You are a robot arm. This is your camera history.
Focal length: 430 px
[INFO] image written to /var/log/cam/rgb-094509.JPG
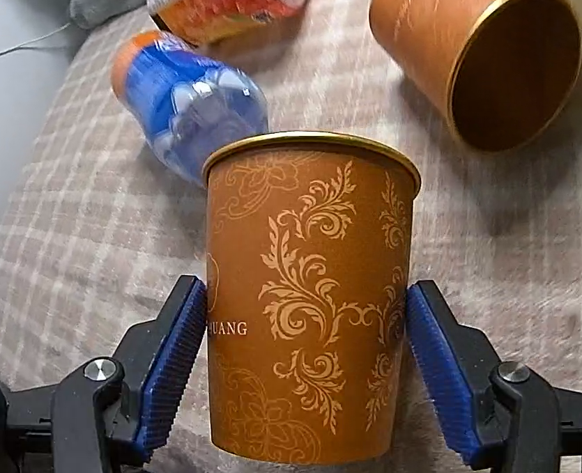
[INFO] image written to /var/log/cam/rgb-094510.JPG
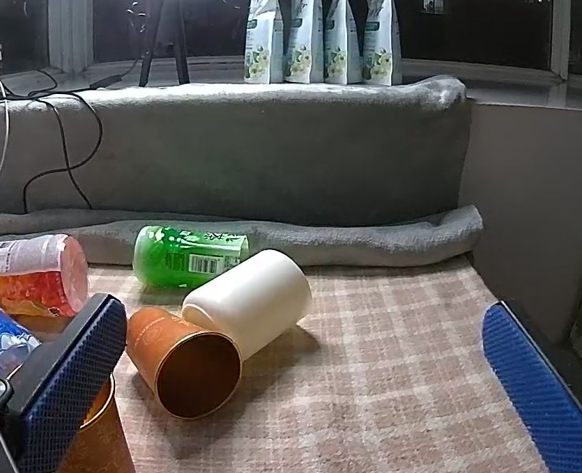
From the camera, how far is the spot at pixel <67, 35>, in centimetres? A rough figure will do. 108
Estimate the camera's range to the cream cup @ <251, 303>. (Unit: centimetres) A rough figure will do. 34
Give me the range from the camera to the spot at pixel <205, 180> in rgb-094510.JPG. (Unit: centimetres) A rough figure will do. 52
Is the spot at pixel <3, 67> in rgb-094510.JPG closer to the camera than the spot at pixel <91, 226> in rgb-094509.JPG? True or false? False.
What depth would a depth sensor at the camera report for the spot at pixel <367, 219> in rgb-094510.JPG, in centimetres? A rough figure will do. 55
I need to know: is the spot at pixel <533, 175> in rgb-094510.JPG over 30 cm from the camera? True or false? True.
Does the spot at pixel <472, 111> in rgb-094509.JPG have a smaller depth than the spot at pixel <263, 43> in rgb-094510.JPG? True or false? True.
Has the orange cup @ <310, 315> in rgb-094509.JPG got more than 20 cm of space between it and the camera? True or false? False.
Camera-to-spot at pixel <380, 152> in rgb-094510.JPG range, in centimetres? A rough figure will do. 51
